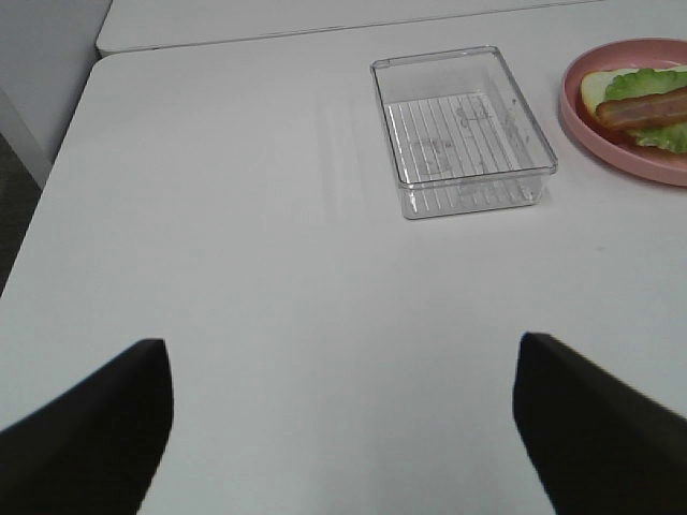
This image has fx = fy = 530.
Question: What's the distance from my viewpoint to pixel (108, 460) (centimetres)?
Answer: 9.1

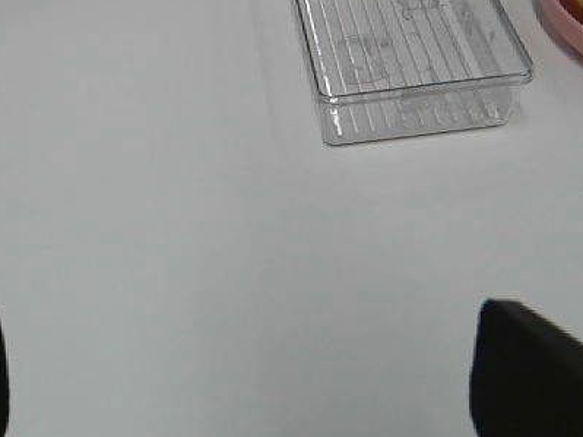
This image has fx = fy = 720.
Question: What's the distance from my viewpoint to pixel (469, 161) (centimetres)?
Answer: 46.9

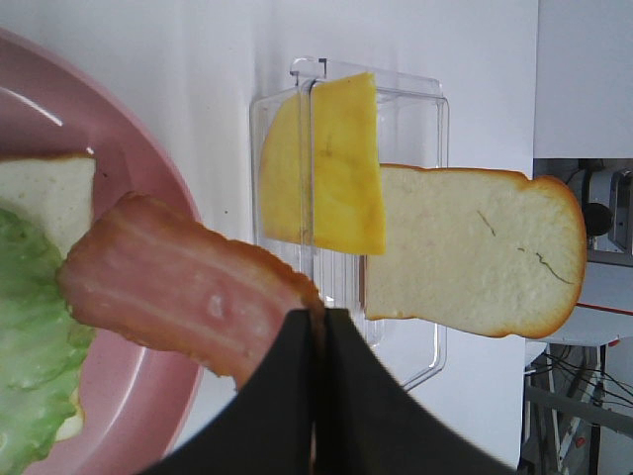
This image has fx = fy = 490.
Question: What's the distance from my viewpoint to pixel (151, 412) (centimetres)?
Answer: 21.9

